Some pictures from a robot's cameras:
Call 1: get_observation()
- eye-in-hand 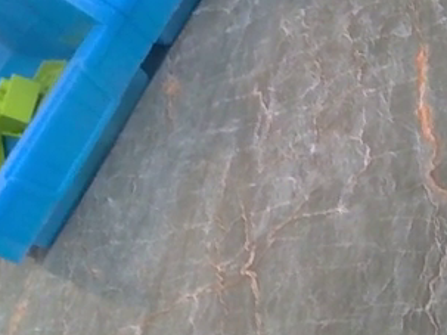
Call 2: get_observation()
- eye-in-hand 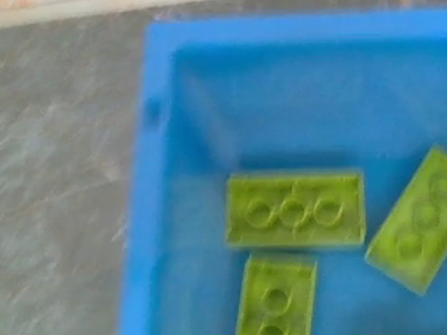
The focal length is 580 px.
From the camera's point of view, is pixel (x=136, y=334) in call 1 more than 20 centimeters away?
Yes.
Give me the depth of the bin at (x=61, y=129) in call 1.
Maybe 34.0 centimeters.
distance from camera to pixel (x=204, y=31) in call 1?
Its depth is about 38.7 centimeters.
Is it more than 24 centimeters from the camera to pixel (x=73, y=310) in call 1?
Yes.
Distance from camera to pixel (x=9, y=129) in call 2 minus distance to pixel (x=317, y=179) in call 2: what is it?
Roughly 7.4 centimeters farther from the camera.
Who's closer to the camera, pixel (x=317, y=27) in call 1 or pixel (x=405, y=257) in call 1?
Pixel (x=405, y=257) in call 1 is closer.
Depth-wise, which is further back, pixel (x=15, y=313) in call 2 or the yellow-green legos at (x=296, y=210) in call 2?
That's pixel (x=15, y=313) in call 2.
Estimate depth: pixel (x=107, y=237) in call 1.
Close to 34.6 centimeters.
